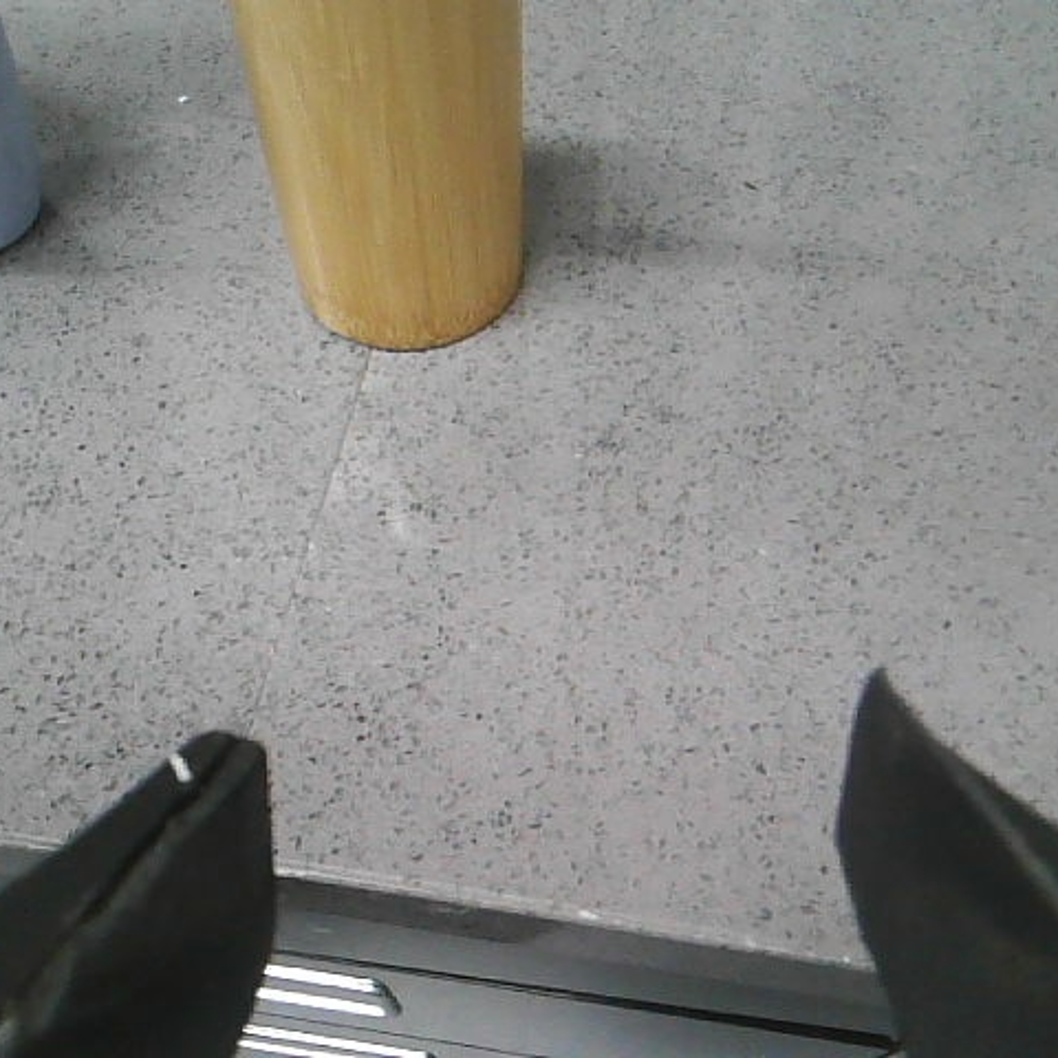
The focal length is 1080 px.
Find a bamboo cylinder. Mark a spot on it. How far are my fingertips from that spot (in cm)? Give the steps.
Where the fingertips would meet: at (556, 801), depth ≈ 11.7 cm
Bamboo cylinder: at (386, 100), depth ≈ 28.8 cm
Ahead = object depth − fingertip depth = 28.8 − 11.7 = 17.1 cm
Right of the fingertips ≈ -4.0 cm
Down from the fingertips ≈ -13.9 cm
Straight-line distance = √(ahead² + right² + down²) = √(17.1² + (-4.0)² + (-13.9)²) = 22.4 cm
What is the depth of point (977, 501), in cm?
33.0
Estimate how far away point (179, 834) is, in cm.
9.1
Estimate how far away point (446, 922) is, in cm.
27.4
